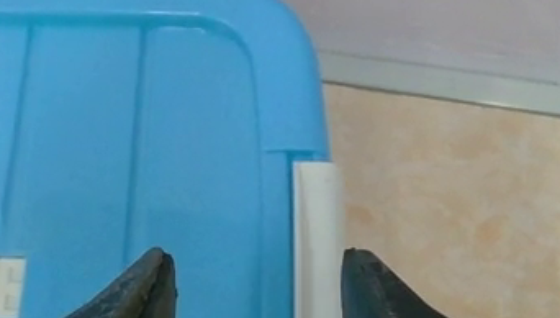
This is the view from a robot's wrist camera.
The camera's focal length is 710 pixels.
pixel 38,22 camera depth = 25.6 cm.
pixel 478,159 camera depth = 43.0 cm.
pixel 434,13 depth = 42.9 cm.
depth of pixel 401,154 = 43.2 cm.
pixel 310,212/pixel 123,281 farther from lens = Pixel 310,212.
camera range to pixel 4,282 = 22.3 cm.
